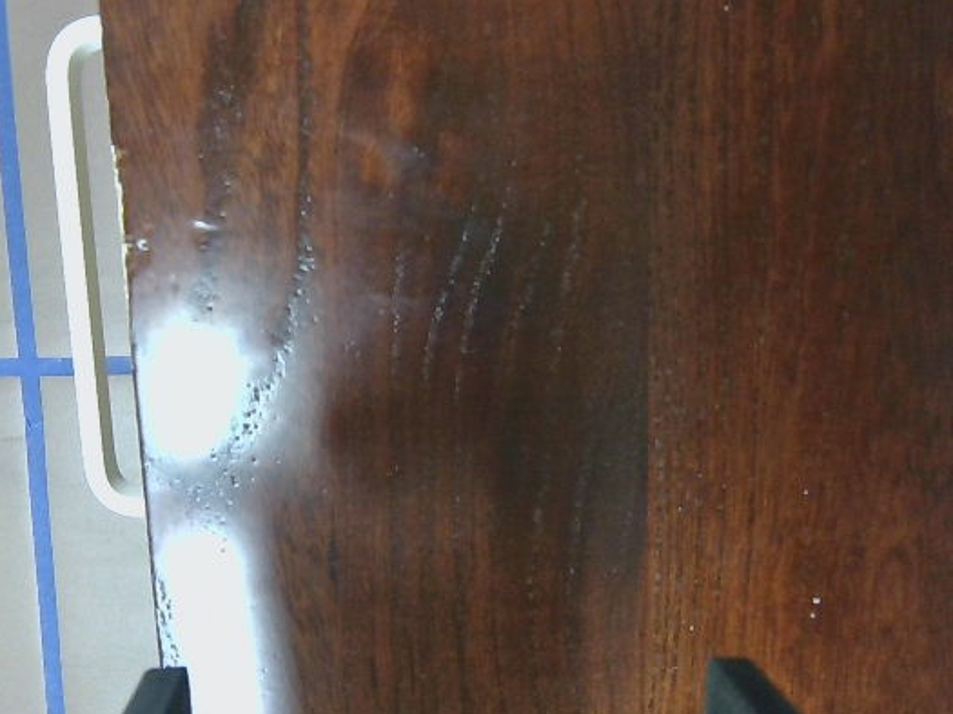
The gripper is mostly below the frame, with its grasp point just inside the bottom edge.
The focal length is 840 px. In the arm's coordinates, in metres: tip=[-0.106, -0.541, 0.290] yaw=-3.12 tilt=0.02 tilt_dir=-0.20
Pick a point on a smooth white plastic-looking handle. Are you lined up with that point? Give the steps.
Smooth white plastic-looking handle: at (78, 39)
Going straight down, the gripper lands at: (426, 545)
Gap right in the picture ≈ -0.109 m
Gap up in the picture ≈ 0.157 m
Picture right, in the arm's axes = (cos(yaw), sin(yaw)) = (cos(-3.12), sin(-3.12)) = (-1.000, -0.022)
Picture up, in the arm's axes = (-sin(yaw), cos(yaw)) = (0.022, -1.000)
Move = gap right * picture right + gap up * picture up = -0.109 * (-1.000, -0.022) + 0.157 * (0.022, -1.000) = (0.112, -0.155) m
Target = tip + move = (-0.106, -0.541) + (0.112, -0.155) = (0.006, -0.696) m
Distance to move = sqrt(0.112^2 + (-0.155)^2) = 0.191 m
Lined up (within 0.02 m)? 0.191 >= 0.02, so no
